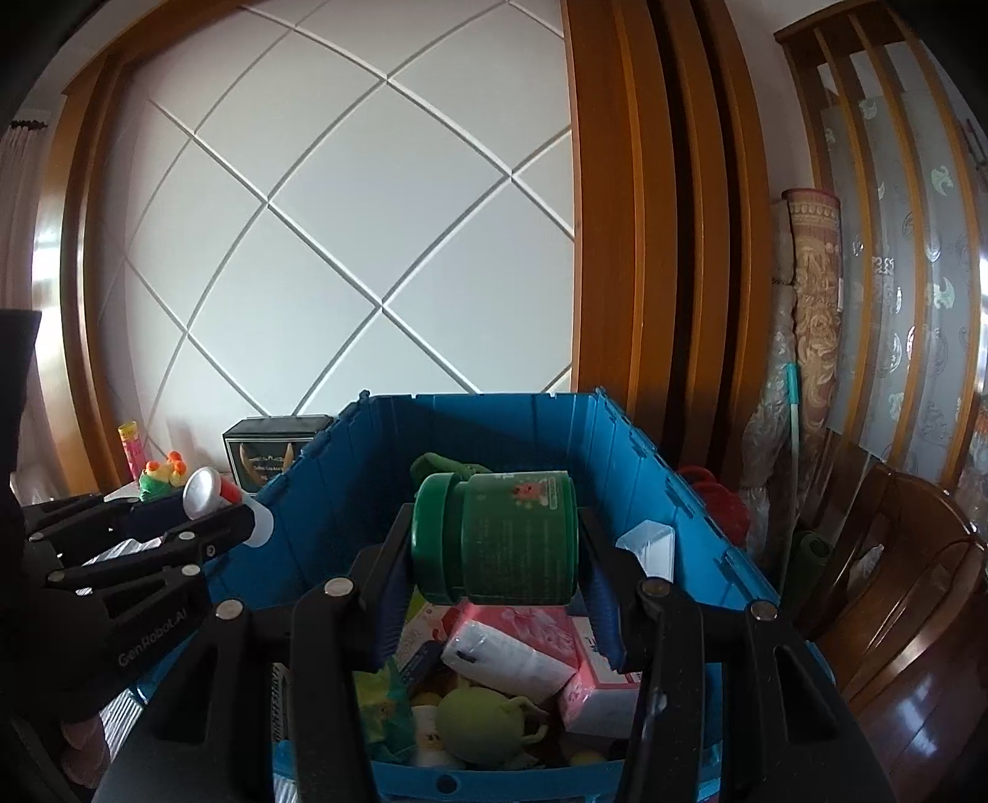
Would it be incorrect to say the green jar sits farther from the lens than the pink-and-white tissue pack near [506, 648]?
yes
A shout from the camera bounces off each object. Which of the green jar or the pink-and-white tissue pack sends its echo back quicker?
the green jar
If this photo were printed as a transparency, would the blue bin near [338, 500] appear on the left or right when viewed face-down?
right
